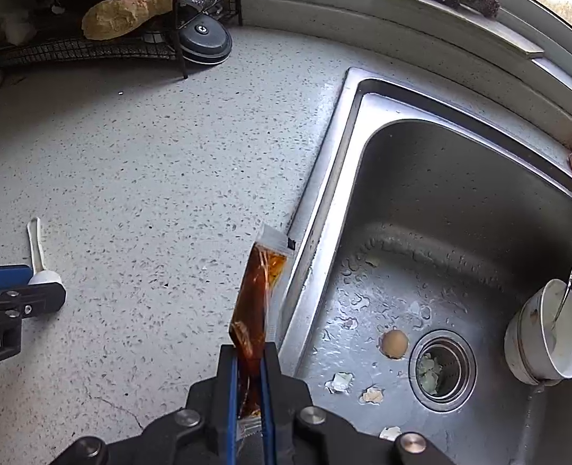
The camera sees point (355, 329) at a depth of 14.1 inches.
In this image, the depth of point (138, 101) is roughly 11.0 inches.
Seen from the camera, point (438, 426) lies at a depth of 11.9 inches.
